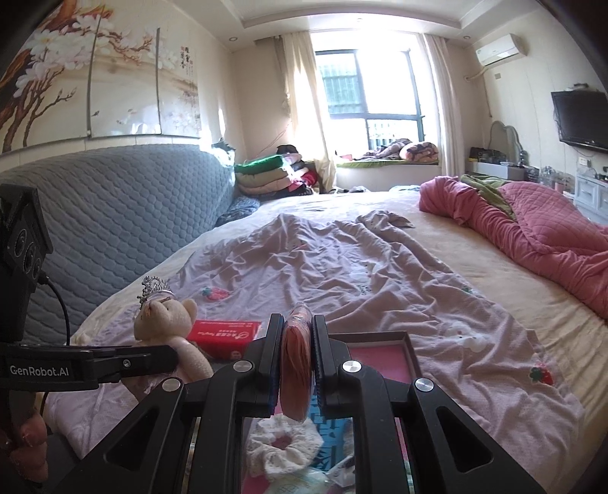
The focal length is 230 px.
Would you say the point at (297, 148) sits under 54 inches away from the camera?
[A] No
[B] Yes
[A] No
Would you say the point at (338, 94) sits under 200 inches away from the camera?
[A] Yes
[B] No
[A] Yes
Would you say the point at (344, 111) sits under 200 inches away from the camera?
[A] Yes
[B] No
[A] Yes
